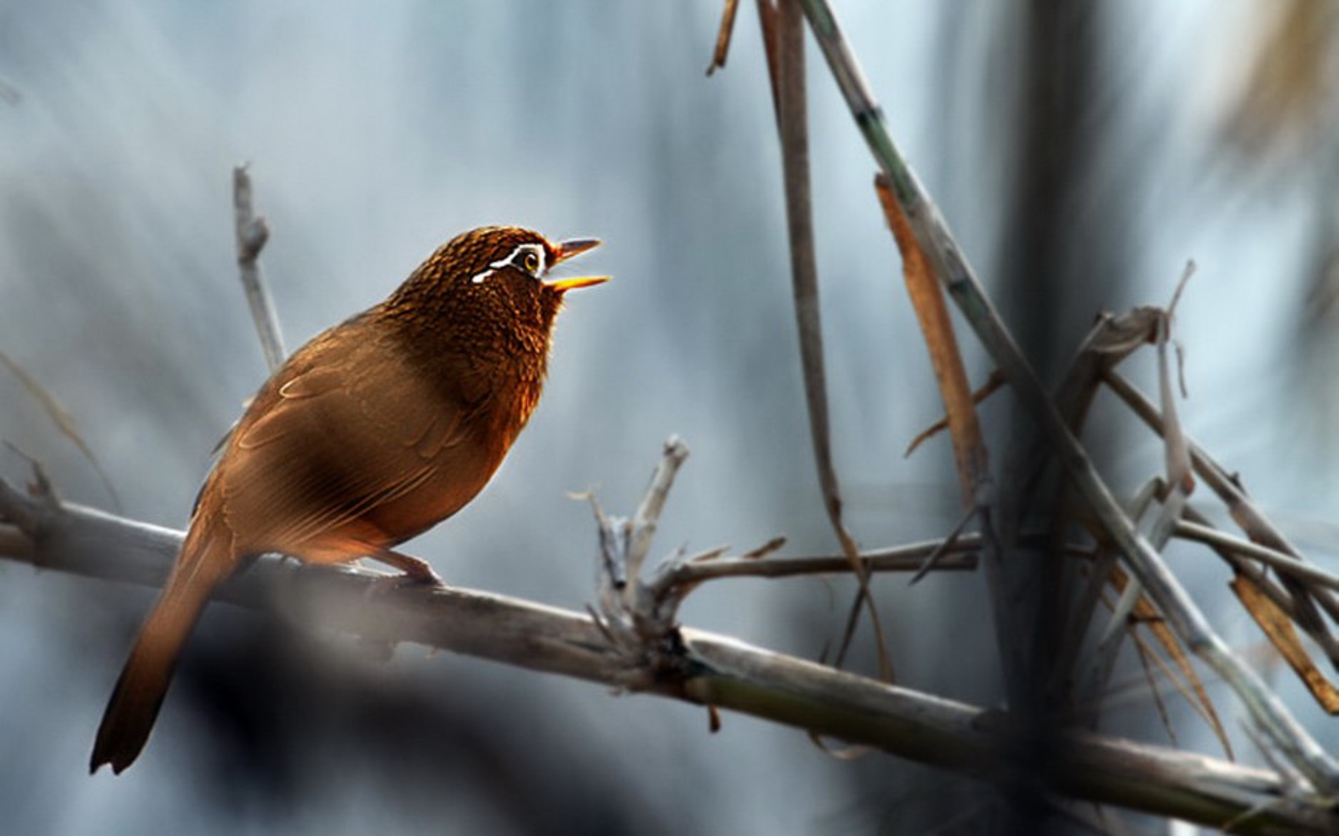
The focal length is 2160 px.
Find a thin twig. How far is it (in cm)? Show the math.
Position in the image: (252, 268)
Edges: (235, 165), (274, 369)
Span in pixels = √((274 − 235)² + (369 − 165)²) = 208 px
True span ≈ 5.7 cm
Distance = focal length × true span / span in pixels = 2160 × 5.7 / 208 = 59.2 cm
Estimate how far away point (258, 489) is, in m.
0.659
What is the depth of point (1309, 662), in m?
0.626
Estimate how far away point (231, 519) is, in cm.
64.8
